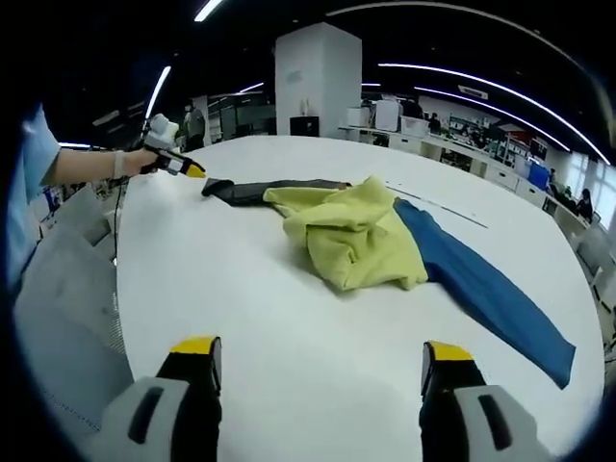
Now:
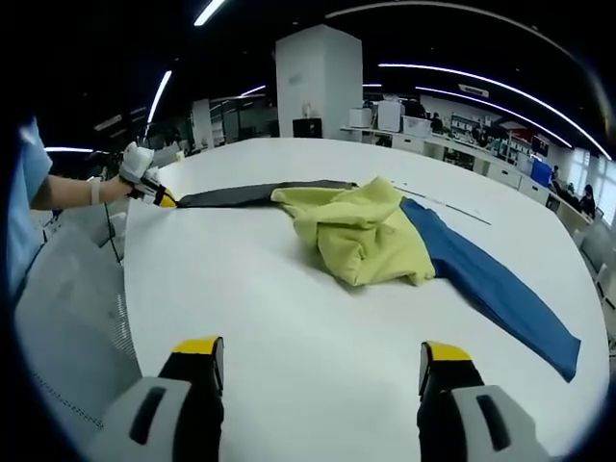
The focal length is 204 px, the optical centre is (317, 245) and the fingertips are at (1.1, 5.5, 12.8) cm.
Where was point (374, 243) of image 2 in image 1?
[366, 245]
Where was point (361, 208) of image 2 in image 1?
[352, 209]
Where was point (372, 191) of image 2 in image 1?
[364, 191]
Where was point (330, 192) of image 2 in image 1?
[323, 193]
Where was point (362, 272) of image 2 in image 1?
[352, 276]
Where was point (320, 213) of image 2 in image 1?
[310, 215]
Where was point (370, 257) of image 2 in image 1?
[360, 260]
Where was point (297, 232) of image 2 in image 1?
[287, 233]
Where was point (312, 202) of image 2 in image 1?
[304, 203]
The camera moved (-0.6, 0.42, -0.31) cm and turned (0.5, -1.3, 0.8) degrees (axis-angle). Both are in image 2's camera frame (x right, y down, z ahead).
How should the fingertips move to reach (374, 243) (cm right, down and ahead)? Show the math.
In image 1: (366, 245)
Lens distortion: small
Corrected for the turn = (366, 245) rotated by (-0.5, 1.3, -0.8) degrees = (371, 246)
Parallax in x = 371 − 374 = -3 px, too small to triangulate
Estimated depth ≈ 24.1 cm
Right of the camera ≈ 6.9 cm
Down from the camera ≈ -0.3 cm
From the fingertips = (right, down, depth) − fingertips = (6.9, -0.3, 24.1) − (1.1, 5.5, 12.8) = (5.8, -5.8, 11.3) cm
Between the fingers? no
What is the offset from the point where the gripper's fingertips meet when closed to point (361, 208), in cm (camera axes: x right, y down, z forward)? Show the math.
In image 1: (352, 209)
Lens distortion: small
Corrected for the turn = (352, 209) rotated by (-0.5, 1.3, -0.8) degrees = (356, 210)
Parallax in x = 356 − 361 = -5 px, too small to triangulate
Estimated depth ≈ 23.8 cm
Right of the camera ≈ 5.2 cm
Down from the camera ≈ -4.5 cm
From the fingertips = (right, down, depth) − fingertips = (5.2, -4.5, 23.8) − (1.1, 5.5, 12.8) = (4.1, -10.0, 11.0) cm
Between the fingers? no
